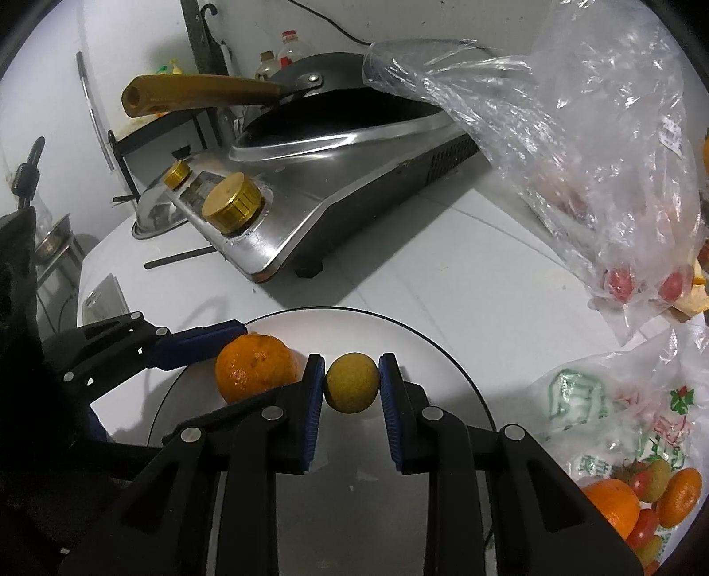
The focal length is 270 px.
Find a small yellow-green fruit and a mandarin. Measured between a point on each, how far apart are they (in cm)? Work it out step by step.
Small yellow-green fruit: at (351, 383), depth ≈ 10.7 cm
Mandarin: at (255, 368), depth ≈ 12.0 cm
Difference in the image plane ≈ 4.5 cm
Depth difference = 12.0 - 10.7 = 1.3 cm
Total distance = sqrt(difference in the image plane^2 + depth difference^2) = sqrt(4.5^2 + 1.3^2) = 4.7 cm
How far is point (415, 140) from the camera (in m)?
0.20
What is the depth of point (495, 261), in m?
0.20
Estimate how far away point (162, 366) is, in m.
0.12
